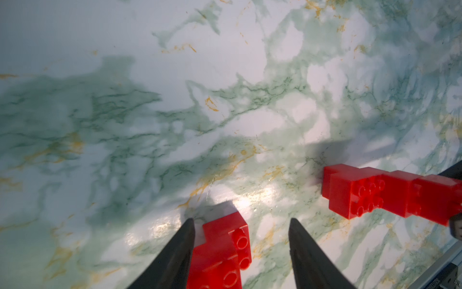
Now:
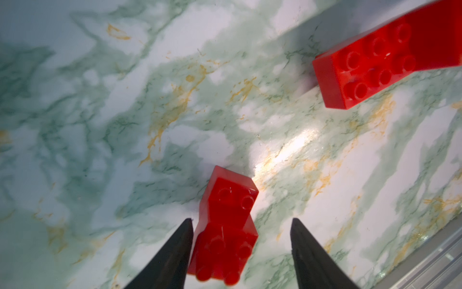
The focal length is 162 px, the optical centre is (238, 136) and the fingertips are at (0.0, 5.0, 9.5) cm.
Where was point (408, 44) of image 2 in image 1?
[383, 190]
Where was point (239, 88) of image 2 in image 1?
[271, 170]
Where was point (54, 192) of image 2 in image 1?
[88, 211]
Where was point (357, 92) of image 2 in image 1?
[358, 211]
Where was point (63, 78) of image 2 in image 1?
[157, 119]
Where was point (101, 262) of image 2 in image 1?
out of view
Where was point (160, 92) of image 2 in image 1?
[219, 154]
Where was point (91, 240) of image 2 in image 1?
[92, 272]
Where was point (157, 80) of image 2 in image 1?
[221, 145]
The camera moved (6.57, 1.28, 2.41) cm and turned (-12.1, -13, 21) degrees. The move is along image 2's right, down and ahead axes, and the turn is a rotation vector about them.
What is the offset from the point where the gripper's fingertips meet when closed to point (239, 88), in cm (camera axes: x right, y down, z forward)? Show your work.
Same point in image 1: (271, 170)
Lens distortion: small
Corrected for the turn = (271, 170) rotated by (12.1, 13, -21) degrees = (315, 115)
Parallax in x = 315 - 239 = 76 px
Pixels from centre = 315 - 238 = 77 px
Depth = (focal length * move right - pixels from centre * move ahead) / parallax = (162 * 6.57 - 77 * 2.41) / 76 = (1064.34 - 185.57) / 76 = 878.77 / 76 = 11.6 cm
Right of the camera: about 0.0 cm
Down from the camera: about -3.1 cm
Offset = (right, down, depth) - fingertips = (0.0, -3.1, 11.6) - (0.0, 5.0, 9.5) = (0.0, -8.1, 2.1) cm
Would closing now pinch that exact spot? no
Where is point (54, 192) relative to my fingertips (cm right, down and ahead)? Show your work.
Same point in image 1: (88, 211)
Lens distortion: small
Corrected for the turn = (88, 211) rotated by (12.1, 13, -21) degrees = (176, 198)
Parallax in x = 176 - 54 = 122 px
Pixels from centre = 176 - 238 = -62 px
Depth = (focal length * move right - pixels from centre * move ahead) / parallax = (162 * 6.57 - (-62) * 2.41) / 122 = (1064.34 - (-149.42)) / 122 = 1213.76 / 122 = 9.9 cm
Right of the camera: about -11.3 cm
Down from the camera: about 3.2 cm
Offset = (right, down, depth) - fingertips = (-11.3, 3.2, 9.9) - (0.0, 5.0, 9.5) = (-11.3, -1.8, 0.4) cm
Would closing now pinch that exact spot? no
